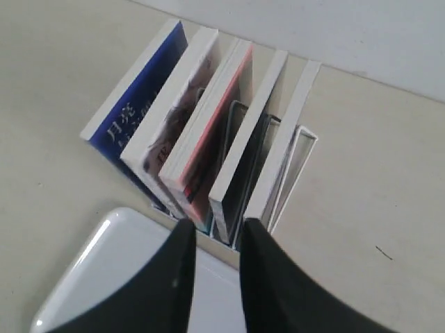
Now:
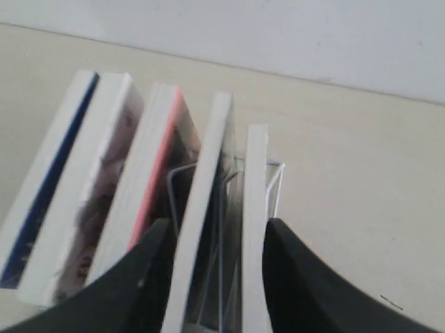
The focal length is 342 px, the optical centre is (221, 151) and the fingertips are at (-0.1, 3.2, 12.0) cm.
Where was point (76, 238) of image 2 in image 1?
[163, 129]
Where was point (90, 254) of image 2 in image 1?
[167, 146]
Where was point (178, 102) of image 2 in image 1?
[249, 54]
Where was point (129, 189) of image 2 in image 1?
[203, 109]
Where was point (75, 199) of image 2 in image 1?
[170, 102]
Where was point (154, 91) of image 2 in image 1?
[234, 42]
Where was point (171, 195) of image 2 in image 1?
[229, 119]
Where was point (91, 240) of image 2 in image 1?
[170, 137]
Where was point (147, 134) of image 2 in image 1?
[224, 70]
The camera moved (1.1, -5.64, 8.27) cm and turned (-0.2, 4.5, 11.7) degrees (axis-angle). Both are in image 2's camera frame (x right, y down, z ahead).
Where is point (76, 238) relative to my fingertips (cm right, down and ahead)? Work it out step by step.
Match in image 1: (163, 129)
Lens distortion: small
Corrected for the turn = (163, 129) rotated by (0.2, -4.5, -11.7) degrees = (132, 143)
Parallax in y = 143 − 238 = -95 px
Pixels from centre = 143 − 151 = -8 px
Depth = (focal length × move down − pixels from centre × move ahead) / parallax = (342 × (-5.64) − (-8) × 8.27) / (-95) = (-1928.88 − (-66.16)) / (-95) = -1862.72 / (-95) = 19.6 cm
Right of the camera = (x − centre x) × depth / focal length = (76 − 221) × 19.6 / 342 = -8.3 cm
Down from the camera = (y − centre y) × depth / focal length = (238 − 151) × 19.6 / 342 = 5.0 cm
Offset = (right, down, depth) − fingertips = (-8.3, 5.0, 19.6) − (-0.1, 3.2, 12.0) = (-8.2, 1.8, 7.6) cm
Would closing now pinch that exact spot? no
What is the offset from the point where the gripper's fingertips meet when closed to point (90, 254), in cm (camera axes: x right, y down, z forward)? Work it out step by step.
Match in image 1: (167, 146)
Lens distortion: small
Corrected for the turn = (167, 146) rotated by (0.2, -4.5, -11.7) degrees = (139, 159)
Parallax in y = 159 − 254 = -95 px
Pixels from centre = 159 − 151 = 8 px
Depth = (focal length × move down − pixels from centre × move ahead) / parallax = (342 × (-5.64) − 8 × 8.27) / (-95) = (-1928.88 − 66.16) / (-95) = -1995.04 / (-95) = 21.0 cm
Right of the camera = (x − centre x) × depth / focal length = (90 − 221) × 21.0 / 342 = -8.0 cm
Down from the camera = (y − centre y) × depth / focal length = (254 − 151) × 21.0 / 342 = 6.3 cm
Offset = (right, down, depth) − fingertips = (-8.0, 6.3, 21.0) − (-0.1, 3.2, 12.0) = (-7.9, 3.1, 9.0) cm
Would closing now pinch that exact spot? no
